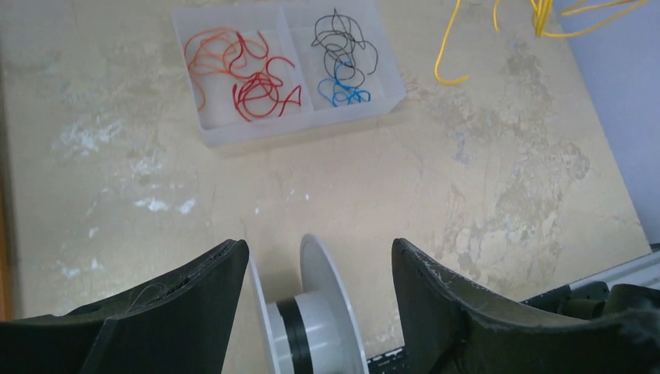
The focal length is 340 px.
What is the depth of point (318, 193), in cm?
47.6
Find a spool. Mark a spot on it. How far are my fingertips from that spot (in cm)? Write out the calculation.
Where the fingertips would meet: pixel (317, 246), depth ≈ 14.8 cm
Spool: pixel (312, 342), depth ≈ 29.6 cm
Forward = object depth - fingertip depth = 29.6 - 14.8 = 14.8 cm
Right of the fingertips ≈ -1.2 cm
Down from the fingertips ≈ 11.0 cm
Straight-line distance = √(forward² + right² + down²) = √(14.8² + (-1.2)² + 11.0²) = 18.5 cm
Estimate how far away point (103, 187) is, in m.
0.405
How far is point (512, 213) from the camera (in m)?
0.558
